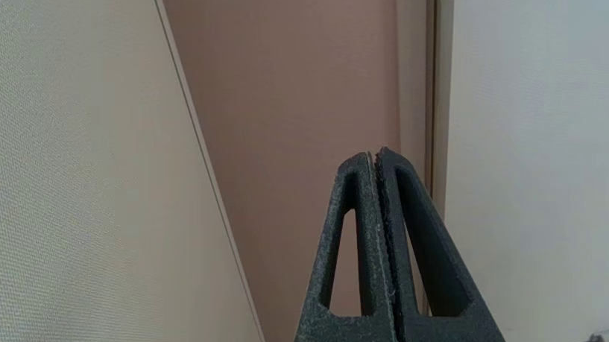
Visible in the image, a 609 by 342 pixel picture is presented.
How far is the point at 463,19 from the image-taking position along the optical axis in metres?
0.509

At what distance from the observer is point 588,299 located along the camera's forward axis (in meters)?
0.777

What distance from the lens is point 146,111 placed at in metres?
0.386

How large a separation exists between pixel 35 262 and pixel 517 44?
49.9 cm

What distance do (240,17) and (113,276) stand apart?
35.6 centimetres

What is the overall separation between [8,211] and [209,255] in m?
0.293

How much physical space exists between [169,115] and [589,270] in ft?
2.217

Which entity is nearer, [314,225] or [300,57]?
[300,57]

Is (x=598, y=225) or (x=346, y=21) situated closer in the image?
(x=346, y=21)

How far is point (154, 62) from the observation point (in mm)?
417

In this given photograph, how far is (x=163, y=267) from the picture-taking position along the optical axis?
37.8 cm

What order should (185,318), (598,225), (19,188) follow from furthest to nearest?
1. (598,225)
2. (185,318)
3. (19,188)

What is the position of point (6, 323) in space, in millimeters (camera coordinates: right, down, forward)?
(-125, 64, 207)

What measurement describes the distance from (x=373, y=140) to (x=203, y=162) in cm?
24.0

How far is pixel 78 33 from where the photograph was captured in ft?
0.970

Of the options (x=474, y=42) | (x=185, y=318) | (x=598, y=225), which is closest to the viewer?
(x=185, y=318)

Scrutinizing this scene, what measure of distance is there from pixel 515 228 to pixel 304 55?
38.4cm

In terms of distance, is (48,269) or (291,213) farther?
(291,213)

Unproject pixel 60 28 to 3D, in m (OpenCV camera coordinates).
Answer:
(-0.134, -0.078, 0.276)

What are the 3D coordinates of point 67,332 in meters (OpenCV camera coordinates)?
(-0.118, 0.081, 0.244)

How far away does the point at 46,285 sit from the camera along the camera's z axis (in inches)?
9.20

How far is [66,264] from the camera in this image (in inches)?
9.92

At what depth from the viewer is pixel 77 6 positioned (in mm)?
298
